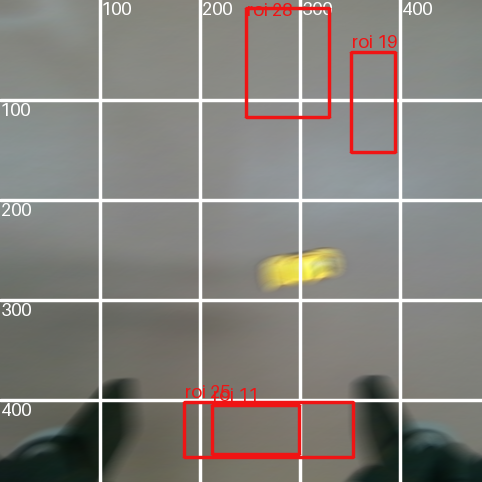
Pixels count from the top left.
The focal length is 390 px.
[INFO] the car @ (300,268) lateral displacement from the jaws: right 0.06 m
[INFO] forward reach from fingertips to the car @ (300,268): 0.43 m
